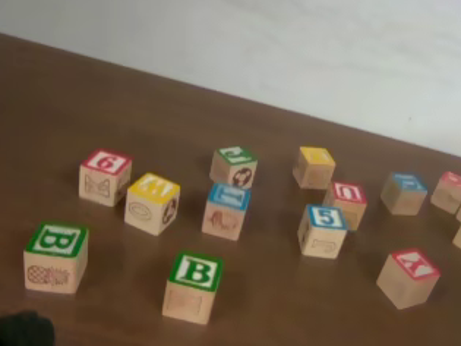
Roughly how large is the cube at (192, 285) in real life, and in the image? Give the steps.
Real size ≈ 4.3 cm
Edges: (185, 320), (200, 253)
Size in the image = sqrt((200 - 185)^2 + (320 - 253)^2) = 69 px
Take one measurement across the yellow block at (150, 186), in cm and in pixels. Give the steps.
Real size ≈ 3.0 cm
Edges: (138, 181), (173, 196)
Size in the image = sqrt((173 - 138)^2 + (196 - 181)^2) = 38 px
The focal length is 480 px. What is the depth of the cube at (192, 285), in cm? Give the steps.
Distance = focal length * real size / size in the image = 480 * 4.3 / 69 = 29.9 cm
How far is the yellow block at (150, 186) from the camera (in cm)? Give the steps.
Distance = focal length * real size / size in the image = 480 * 3.0 / 38 = 37.9 cm
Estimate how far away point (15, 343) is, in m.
0.080
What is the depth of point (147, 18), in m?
0.589
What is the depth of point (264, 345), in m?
0.302
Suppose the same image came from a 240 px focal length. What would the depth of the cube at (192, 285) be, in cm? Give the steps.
Distance = focal length * real size / size in the image = 240 * 4.3 / 69 = 15.0 cm
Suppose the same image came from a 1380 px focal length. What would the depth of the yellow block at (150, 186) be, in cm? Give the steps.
Distance = focal length * real size / size in the image = 1380 * 3.0 / 38 = 108.9 cm
